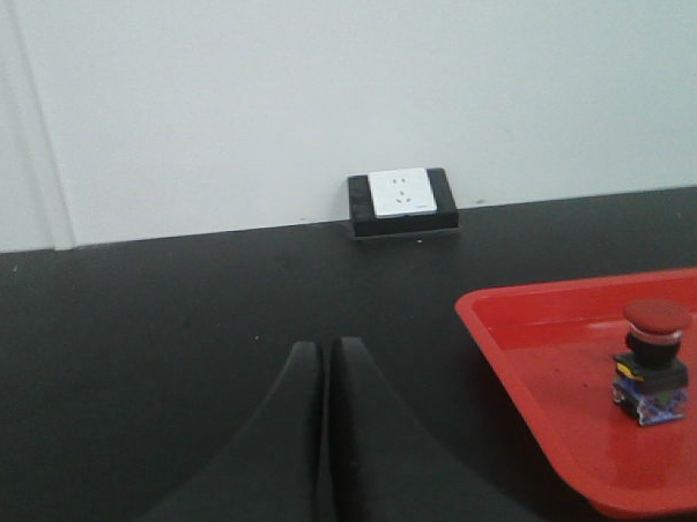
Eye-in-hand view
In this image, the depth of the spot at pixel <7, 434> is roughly 44.0 cm.
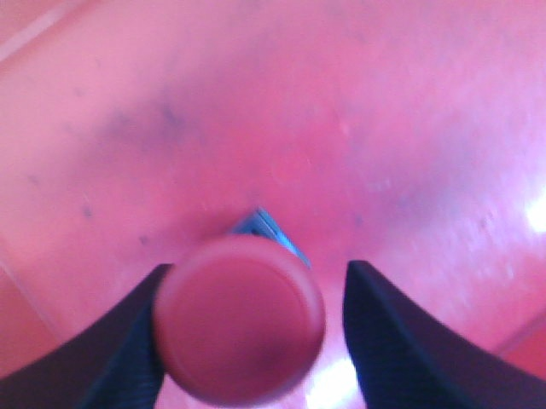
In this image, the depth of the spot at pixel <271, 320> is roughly 9.6 cm.
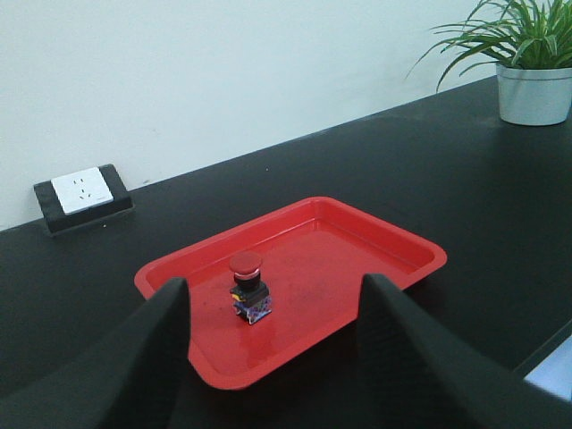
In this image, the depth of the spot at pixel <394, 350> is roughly 9.3 cm.
